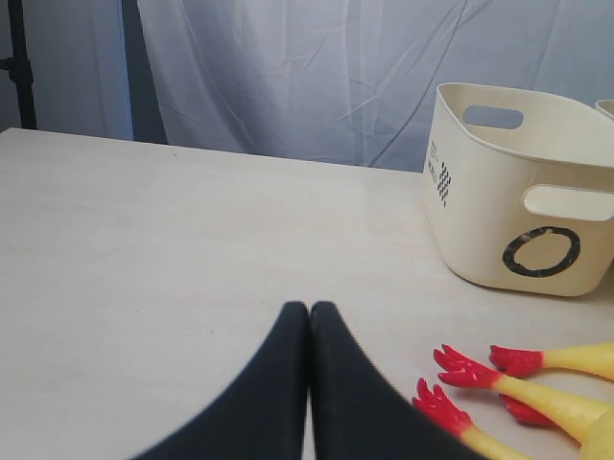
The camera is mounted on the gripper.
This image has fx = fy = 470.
The point at (528, 44) from the point at (344, 276), distance in centimetres?
52.1
Is the point at (393, 383) less than 57 cm out from the lens? (yes/no)
yes
Please report the distance between the lens and the point at (344, 276). [centimetres]
46.0
